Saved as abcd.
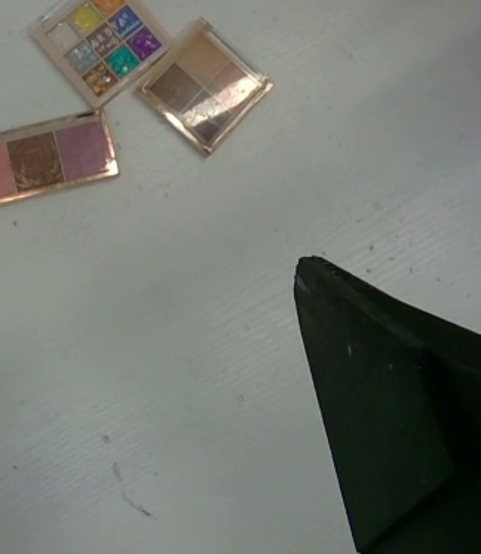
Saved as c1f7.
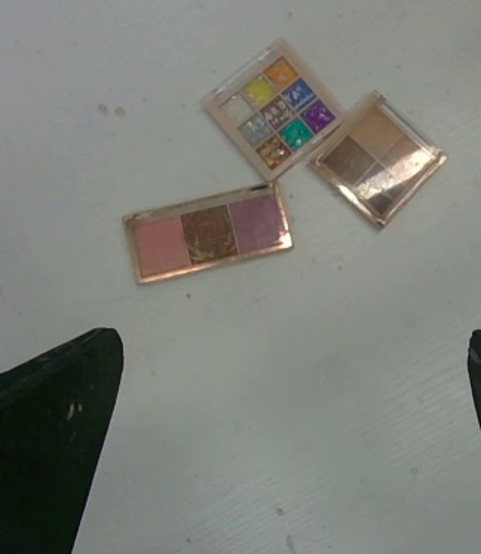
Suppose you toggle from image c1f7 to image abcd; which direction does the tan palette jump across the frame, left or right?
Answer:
left
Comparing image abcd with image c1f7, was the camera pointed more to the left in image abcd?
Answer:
no
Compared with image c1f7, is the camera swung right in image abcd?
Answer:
yes
